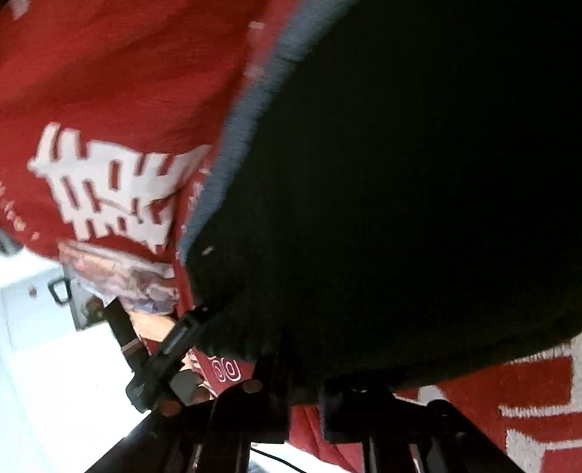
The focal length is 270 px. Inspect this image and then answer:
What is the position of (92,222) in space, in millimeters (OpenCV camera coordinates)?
(-453, -46, 485)

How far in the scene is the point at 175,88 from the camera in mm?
251

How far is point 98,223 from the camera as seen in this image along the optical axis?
485 millimetres

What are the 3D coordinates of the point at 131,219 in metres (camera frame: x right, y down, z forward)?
(-0.320, -0.042, 0.467)

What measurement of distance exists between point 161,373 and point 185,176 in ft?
1.02

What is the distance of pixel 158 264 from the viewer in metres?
0.63

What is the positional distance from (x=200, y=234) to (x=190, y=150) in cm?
13.2

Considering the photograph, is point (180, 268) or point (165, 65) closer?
point (165, 65)

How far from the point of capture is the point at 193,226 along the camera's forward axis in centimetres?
31.6

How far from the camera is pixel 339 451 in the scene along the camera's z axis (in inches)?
8.78

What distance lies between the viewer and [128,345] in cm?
24.1

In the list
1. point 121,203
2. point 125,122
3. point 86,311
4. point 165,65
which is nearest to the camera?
point 165,65

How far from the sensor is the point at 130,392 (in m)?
0.21

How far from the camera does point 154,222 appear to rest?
1.646 feet

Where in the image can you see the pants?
(439, 166)

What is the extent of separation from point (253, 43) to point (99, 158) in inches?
10.39

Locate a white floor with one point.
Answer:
(50, 382)

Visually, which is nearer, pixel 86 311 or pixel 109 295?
pixel 109 295

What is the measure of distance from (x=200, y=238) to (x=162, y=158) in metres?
0.13
